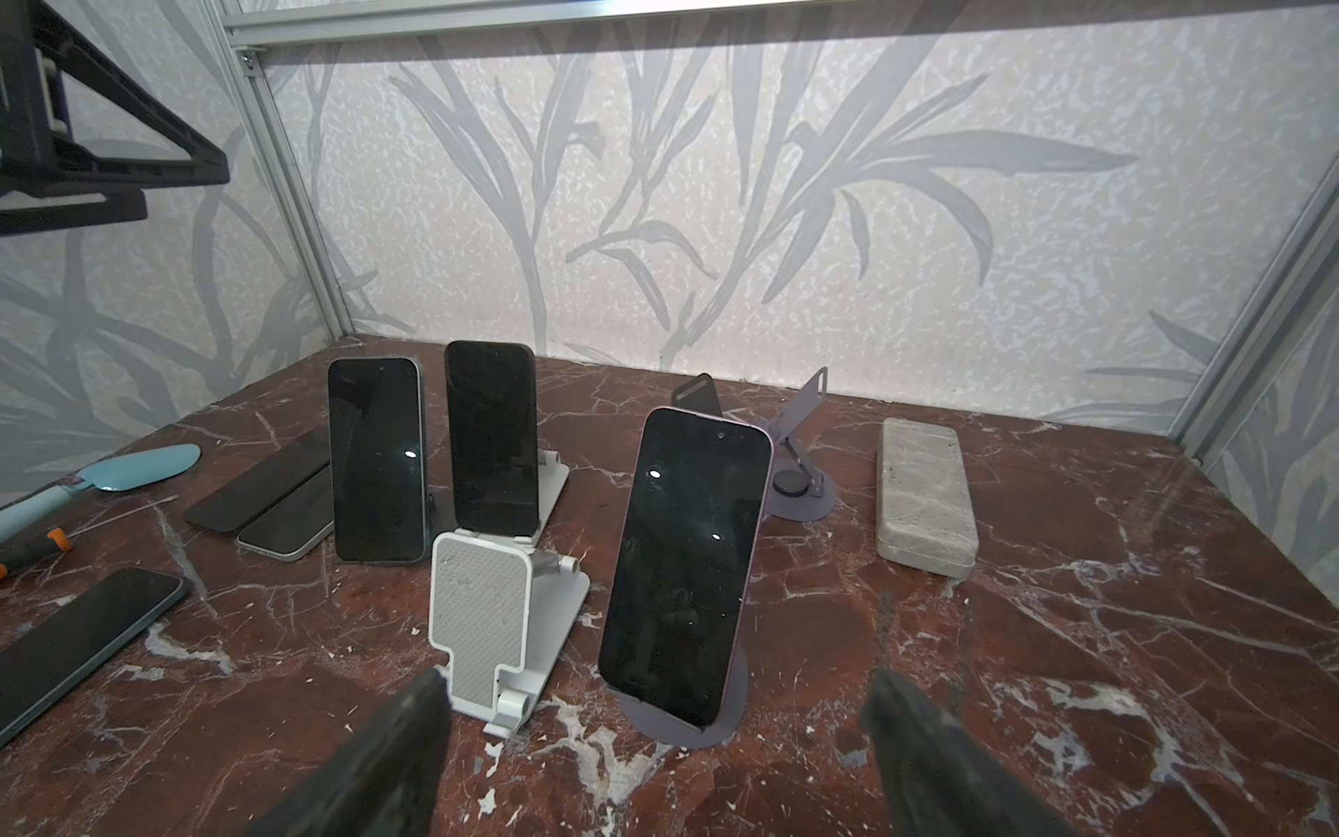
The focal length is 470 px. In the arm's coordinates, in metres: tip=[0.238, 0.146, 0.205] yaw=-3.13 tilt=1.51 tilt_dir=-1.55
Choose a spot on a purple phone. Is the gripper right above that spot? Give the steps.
Purple phone: pixel (685, 567)
Going straight down, the gripper lands: below the picture
Error right in the picture: about 0.008 m
Error up in the picture: about 0.119 m
Picture right, in the arm's axes = (cos(yaw), sin(yaw)) = (cos(-3.13), sin(-3.13)) = (-1.000, -0.012)
Picture up, in the arm's axes = (-sin(yaw), cos(yaw)) = (0.012, -1.000)
Move = error right * picture right + error up * picture up = 0.008 * (-1.000, -0.012) + 0.119 * (0.012, -1.000) = (-0.007, -0.119) m
Goal = tip + move = (0.238, 0.146) + (-0.007, -0.119) = (0.231, 0.027) m
Length of the move = sqrt((-0.007)^2 + (-0.119)^2) = 0.119 m
Lined up (within 0.02 m)? 0.119 >= 0.02, so no
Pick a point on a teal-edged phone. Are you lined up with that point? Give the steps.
Teal-edged phone: pixel (377, 455)
Going straight down, the gripper lands: below the picture
Error right in the picture: about -0.220 m
Error up in the picture: about 0.239 m
Picture right, in the arm's axes = (cos(yaw), sin(yaw)) = (cos(-3.13), sin(-3.13)) = (-1.000, -0.012)
Picture up, in the arm's axes = (-sin(yaw), cos(yaw)) = (0.012, -1.000)
Move = error right * picture right + error up * picture up = -0.220 * (-1.000, -0.012) + 0.239 * (0.012, -1.000) = (0.223, -0.236) m
Goal = tip + move = (0.238, 0.146) + (0.223, -0.236) = (0.461, -0.090) m
Length of the move = sqrt(0.223^2 + (-0.236)^2) = 0.325 m
Lined up (within 0.02 m)? 0.325 >= 0.02, so no
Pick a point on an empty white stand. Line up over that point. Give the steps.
Empty white stand: pixel (485, 615)
Going straight down, the gripper lands: below the picture
Error right in the picture: about -0.107 m
Error up in the picture: about 0.124 m
Picture right, in the arm's axes = (cos(yaw), sin(yaw)) = (cos(-3.13), sin(-3.13)) = (-1.000, -0.012)
Picture up, in the arm's axes = (-sin(yaw), cos(yaw)) = (0.012, -1.000)
Move = error right * picture right + error up * picture up = -0.107 * (-1.000, -0.012) + 0.124 * (0.012, -1.000) = (0.108, -0.123) m
Goal = tip + move = (0.238, 0.146) + (0.108, -0.123) = (0.346, 0.023) m
Length of the move = sqrt(0.108^2 + (-0.123)^2) = 0.164 m
Already lined up (within 0.02 m)? 0.164 >= 0.02, so no
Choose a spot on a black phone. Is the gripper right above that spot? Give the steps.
Black phone: pixel (492, 440)
Going straight down, the gripper lands: below the picture
Error right in the picture: about -0.137 m
Error up in the picture: about 0.256 m
Picture right, in the arm's axes = (cos(yaw), sin(yaw)) = (cos(-3.13), sin(-3.13)) = (-1.000, -0.012)
Picture up, in the arm's axes = (-sin(yaw), cos(yaw)) = (0.012, -1.000)
Move = error right * picture right + error up * picture up = -0.137 * (-1.000, -0.012) + 0.256 * (0.012, -1.000) = (0.140, -0.254) m
Goal = tip + move = (0.238, 0.146) + (0.140, -0.254) = (0.378, -0.108) m
Length of the move = sqrt(0.140^2 + (-0.254)^2) = 0.290 m
Lined up (within 0.02 m)? 0.290 >= 0.02, so no
